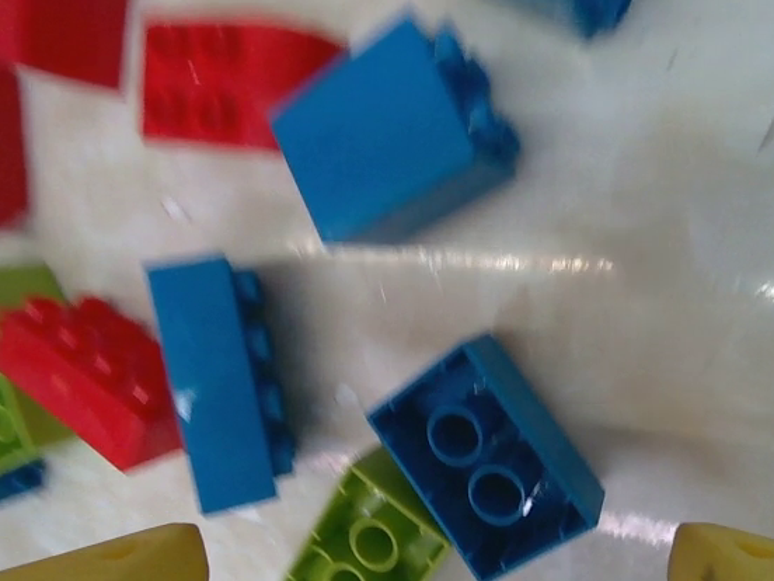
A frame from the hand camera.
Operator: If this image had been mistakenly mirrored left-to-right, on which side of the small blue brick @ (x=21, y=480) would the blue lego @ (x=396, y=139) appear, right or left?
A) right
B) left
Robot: B
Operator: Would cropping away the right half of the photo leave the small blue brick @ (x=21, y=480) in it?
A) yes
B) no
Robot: A
